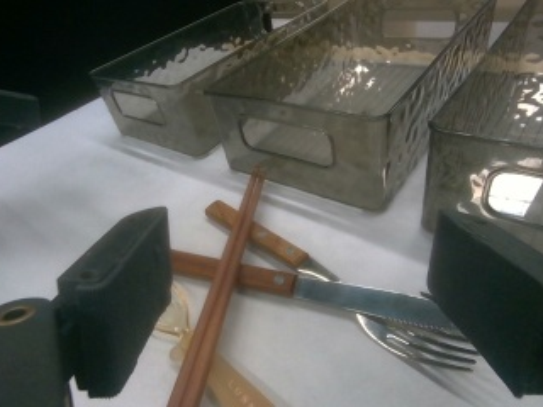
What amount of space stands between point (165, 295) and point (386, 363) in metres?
0.134

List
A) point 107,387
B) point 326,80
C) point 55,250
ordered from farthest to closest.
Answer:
point 326,80, point 55,250, point 107,387

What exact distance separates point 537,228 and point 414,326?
8.1 centimetres

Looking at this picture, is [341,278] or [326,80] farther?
[326,80]

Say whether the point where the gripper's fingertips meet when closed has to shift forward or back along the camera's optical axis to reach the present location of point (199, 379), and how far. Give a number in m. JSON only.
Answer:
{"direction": "forward", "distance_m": 0.061}

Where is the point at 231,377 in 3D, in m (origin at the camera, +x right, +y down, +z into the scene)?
(-0.019, 0.085, 0.179)

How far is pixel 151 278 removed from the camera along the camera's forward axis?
0.279 feet

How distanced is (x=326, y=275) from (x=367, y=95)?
24.8 cm

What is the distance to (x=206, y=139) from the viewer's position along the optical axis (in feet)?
1.177

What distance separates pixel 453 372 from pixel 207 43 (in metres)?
0.486

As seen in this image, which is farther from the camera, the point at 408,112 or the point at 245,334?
the point at 408,112

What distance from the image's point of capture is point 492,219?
202 millimetres

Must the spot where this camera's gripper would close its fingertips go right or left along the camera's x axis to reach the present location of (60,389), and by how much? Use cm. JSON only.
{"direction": "left", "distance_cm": 3.4}

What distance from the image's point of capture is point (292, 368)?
0.620 feet

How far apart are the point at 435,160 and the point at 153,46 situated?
37.7 cm

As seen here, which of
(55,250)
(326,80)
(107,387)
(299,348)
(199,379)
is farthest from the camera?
(326,80)

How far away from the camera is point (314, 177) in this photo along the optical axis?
0.896 ft

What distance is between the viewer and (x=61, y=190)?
366 mm

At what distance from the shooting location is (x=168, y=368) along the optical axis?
0.201 m

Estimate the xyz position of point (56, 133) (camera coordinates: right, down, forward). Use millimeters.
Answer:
(-282, -93, 478)

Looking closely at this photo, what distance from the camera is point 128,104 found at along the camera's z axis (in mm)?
384

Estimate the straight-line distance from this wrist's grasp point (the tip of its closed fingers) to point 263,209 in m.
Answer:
0.177

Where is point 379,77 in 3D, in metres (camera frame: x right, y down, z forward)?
(0.125, -0.147, 0.429)

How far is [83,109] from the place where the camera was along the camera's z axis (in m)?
0.527

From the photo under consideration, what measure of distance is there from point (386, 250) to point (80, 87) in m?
0.556

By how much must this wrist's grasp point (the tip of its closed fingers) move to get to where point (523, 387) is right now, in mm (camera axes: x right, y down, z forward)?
(37, 26, -48)

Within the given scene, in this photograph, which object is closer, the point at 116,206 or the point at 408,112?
the point at 408,112
